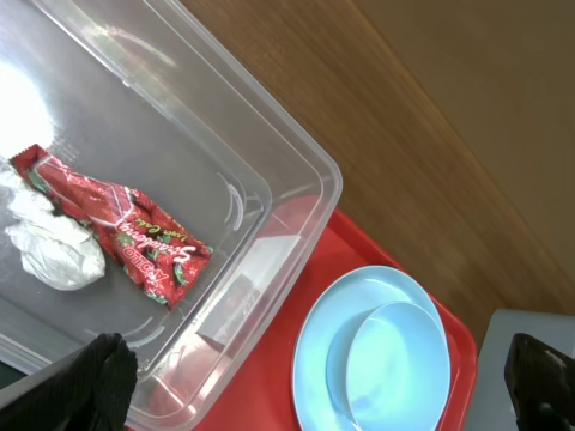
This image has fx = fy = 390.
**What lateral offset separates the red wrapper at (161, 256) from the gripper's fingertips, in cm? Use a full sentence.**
The off-center distance of the red wrapper at (161, 256) from the gripper centerline is 11.2 centimetres left.

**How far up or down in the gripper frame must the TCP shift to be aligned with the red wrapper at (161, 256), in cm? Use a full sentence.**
In gripper coordinates, the vertical correction needed to align with the red wrapper at (161, 256) is 7.3 centimetres down.

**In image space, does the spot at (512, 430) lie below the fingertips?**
Yes.

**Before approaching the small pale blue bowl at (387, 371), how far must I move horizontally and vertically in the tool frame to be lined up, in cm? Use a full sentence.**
In the end effector's frame, pointing the fingers straight at the small pale blue bowl at (387, 371) calls for a shift of 6.6 centimetres right and 23.3 centimetres down.

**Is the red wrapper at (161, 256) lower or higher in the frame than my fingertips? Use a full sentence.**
The red wrapper at (161, 256) is higher in the frame.

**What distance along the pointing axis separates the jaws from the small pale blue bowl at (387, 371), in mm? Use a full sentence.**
Depth-wise, along the approach, the small pale blue bowl at (387, 371) lies in front of the fingers by 206 millimetres.

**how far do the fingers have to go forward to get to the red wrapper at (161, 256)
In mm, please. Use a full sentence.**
For the fingertips to be even with the red wrapper at (161, 256), the arm must advance 162 millimetres.

